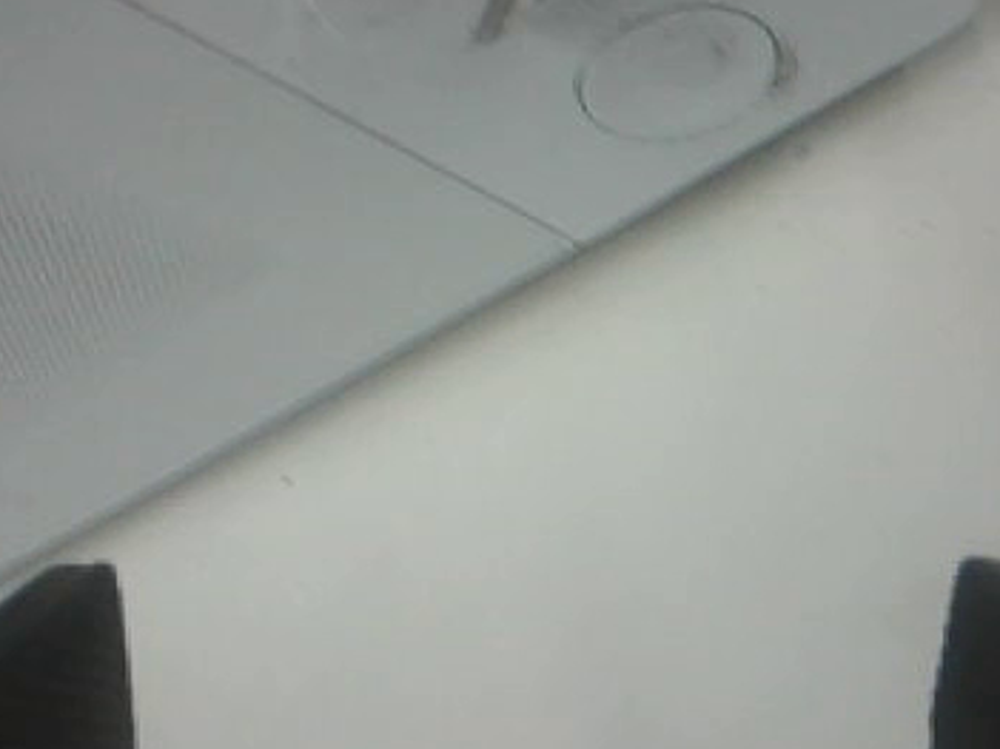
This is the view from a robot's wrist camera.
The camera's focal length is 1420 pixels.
In the picture from the camera on the wrist, what's the up/down difference between the button and the gripper's direction line?
[1] down by 0.021 m
[2] up by 0.021 m
Answer: [2] up by 0.021 m
You're trying to reach the button. Move left or right?
[1] right
[2] left
Answer: [1] right
What advance is still needed to bring the fingertips level with the button?
[1] 0.037 m
[2] 0.146 m
[3] 0.019 m
[4] 0.074 m
Answer: [2] 0.146 m
